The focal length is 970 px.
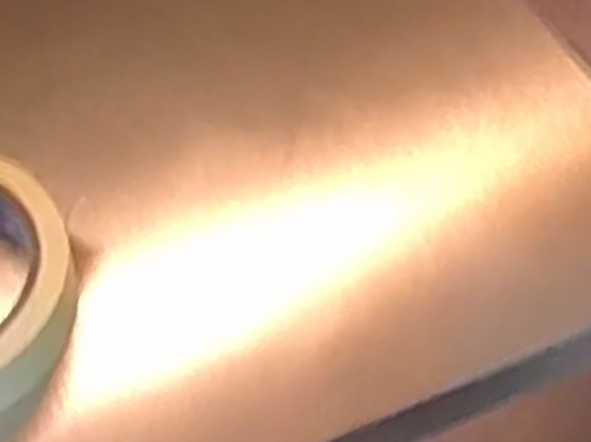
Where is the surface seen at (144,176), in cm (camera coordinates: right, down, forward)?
(-10.6, -3.1, 67.7)

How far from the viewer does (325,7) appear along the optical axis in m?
0.604

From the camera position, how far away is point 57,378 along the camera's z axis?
323 millimetres

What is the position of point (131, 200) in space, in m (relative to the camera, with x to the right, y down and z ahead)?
(-0.116, -0.014, 0.687)

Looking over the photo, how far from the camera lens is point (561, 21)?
0.410m

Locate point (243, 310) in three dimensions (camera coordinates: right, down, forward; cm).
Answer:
(-4.9, 8.4, 90.7)

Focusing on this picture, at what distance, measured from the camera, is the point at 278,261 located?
2.988 feet

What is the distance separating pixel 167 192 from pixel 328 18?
0.595ft

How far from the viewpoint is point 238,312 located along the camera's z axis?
2.962 feet

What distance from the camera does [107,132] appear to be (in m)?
0.642

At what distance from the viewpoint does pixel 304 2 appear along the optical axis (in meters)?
0.597

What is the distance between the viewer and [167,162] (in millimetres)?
676

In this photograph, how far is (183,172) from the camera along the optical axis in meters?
0.691

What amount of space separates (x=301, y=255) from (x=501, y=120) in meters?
0.313
